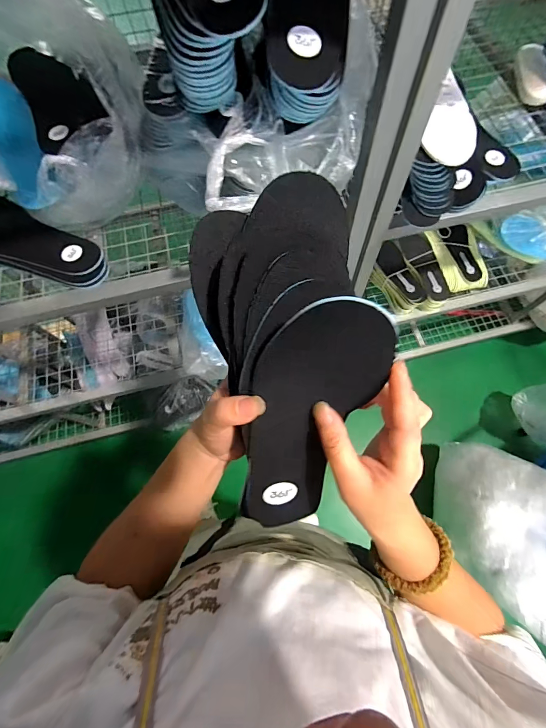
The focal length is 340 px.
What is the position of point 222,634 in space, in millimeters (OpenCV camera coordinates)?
(-30, 167, 217)

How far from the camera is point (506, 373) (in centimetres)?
127.9

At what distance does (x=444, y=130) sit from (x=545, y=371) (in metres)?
1.227

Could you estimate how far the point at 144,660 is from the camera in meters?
0.212

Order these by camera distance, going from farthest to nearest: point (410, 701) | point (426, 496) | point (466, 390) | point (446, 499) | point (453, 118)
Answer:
point (466, 390) → point (426, 496) → point (446, 499) → point (453, 118) → point (410, 701)

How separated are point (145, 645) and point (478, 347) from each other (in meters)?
1.392

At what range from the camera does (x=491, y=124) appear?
58.9 cm

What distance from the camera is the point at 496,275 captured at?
0.882 m

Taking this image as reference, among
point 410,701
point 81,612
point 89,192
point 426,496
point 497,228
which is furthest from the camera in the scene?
point 426,496

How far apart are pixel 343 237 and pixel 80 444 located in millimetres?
1266

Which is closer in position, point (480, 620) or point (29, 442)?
point (480, 620)

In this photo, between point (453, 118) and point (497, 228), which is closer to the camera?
point (453, 118)

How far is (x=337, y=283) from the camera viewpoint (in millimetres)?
218

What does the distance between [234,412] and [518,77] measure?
773mm

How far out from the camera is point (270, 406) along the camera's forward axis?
23.7 centimetres

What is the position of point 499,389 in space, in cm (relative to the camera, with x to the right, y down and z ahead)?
(88.7, 9.5, 129.1)

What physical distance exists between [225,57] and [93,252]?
0.309 m

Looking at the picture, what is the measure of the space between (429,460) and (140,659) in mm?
1071

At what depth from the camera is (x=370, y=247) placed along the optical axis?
51.3 centimetres

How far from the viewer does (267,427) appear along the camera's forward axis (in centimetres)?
24.2

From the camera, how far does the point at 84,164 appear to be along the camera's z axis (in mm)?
456

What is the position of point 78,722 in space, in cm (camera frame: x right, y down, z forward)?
(-9.4, 17.4, 17.4)

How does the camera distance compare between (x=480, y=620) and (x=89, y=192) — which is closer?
(x=480, y=620)
